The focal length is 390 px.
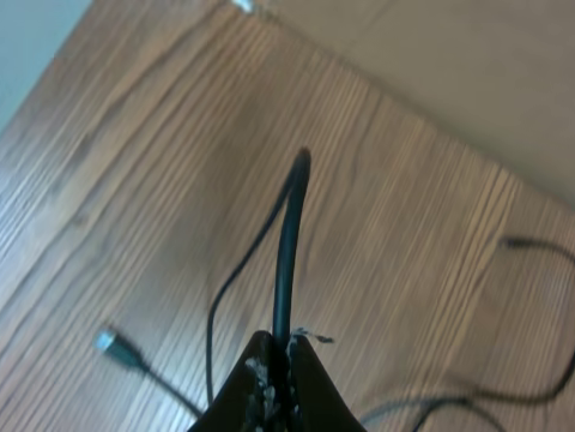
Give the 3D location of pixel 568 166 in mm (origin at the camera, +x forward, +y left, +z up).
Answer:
(355, -257, 46)

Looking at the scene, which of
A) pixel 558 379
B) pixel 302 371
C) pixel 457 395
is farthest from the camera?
pixel 558 379

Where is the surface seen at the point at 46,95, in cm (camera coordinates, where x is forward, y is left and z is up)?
(30.4, 19.1, 9.5)

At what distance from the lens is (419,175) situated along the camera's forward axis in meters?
0.375

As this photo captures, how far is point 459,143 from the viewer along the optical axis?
0.389 m

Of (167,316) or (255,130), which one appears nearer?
(167,316)

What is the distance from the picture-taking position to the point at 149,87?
323 millimetres

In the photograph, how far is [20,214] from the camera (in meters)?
0.292

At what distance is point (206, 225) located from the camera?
0.324 meters

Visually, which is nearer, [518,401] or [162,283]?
[162,283]

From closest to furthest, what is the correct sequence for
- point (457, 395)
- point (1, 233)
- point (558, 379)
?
point (1, 233)
point (457, 395)
point (558, 379)

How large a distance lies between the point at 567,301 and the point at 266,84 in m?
0.375

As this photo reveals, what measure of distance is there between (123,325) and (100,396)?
0.055 metres

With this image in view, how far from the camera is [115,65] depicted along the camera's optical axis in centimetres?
31.9

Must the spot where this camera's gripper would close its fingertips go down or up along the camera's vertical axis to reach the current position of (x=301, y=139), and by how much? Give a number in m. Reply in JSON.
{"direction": "up", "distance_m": 0.102}

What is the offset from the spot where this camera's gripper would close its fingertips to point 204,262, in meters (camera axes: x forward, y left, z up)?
(0.225, 0.067, -0.004)

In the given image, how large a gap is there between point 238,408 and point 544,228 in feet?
1.443

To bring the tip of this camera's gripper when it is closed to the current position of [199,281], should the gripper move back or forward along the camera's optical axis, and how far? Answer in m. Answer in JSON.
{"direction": "forward", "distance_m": 0.223}

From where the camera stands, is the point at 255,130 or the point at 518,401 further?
the point at 518,401

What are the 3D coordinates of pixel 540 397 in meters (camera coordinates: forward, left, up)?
(0.383, -0.251, -0.180)

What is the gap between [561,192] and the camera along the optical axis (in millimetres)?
395

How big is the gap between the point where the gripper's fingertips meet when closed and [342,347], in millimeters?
263

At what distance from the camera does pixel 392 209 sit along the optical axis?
364 millimetres

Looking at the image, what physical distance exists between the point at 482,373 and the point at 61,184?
408mm

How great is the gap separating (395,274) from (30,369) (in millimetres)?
305

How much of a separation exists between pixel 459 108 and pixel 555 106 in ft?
0.238

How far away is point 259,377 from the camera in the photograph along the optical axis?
0.231ft
